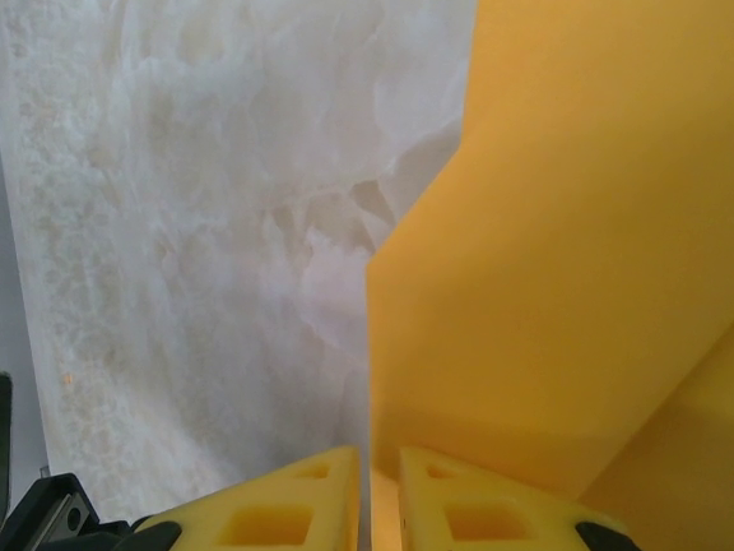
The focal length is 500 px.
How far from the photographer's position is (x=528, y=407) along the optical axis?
85 mm

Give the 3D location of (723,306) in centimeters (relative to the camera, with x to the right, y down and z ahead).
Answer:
(4.9, 0.4, 6.7)

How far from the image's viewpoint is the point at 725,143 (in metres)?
0.064

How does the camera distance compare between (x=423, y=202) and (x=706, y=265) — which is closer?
(x=706, y=265)

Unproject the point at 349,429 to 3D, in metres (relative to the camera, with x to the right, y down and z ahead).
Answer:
(-0.005, 0.041, 0.134)

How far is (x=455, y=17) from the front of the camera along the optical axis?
0.307 feet

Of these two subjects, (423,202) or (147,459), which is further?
(147,459)

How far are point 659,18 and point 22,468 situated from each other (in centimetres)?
67.0

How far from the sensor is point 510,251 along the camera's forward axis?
0.086 m

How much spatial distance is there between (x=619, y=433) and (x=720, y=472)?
1.4cm

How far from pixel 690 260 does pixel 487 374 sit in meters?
0.037

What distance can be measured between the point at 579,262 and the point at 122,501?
0.335m

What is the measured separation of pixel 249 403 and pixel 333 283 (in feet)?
0.224

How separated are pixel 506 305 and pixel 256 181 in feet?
0.304

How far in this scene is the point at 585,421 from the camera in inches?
3.12

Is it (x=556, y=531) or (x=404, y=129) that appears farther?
(x=404, y=129)

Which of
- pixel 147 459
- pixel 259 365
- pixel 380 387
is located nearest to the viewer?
pixel 380 387

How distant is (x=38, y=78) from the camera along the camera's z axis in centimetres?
32.1

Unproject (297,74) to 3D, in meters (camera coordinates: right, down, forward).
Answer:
(-0.018, -0.052, 0.130)

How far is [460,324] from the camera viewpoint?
0.303 ft

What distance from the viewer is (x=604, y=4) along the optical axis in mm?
72

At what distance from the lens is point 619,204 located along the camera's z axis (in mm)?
74

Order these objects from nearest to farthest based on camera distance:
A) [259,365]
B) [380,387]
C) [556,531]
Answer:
[556,531] < [380,387] < [259,365]
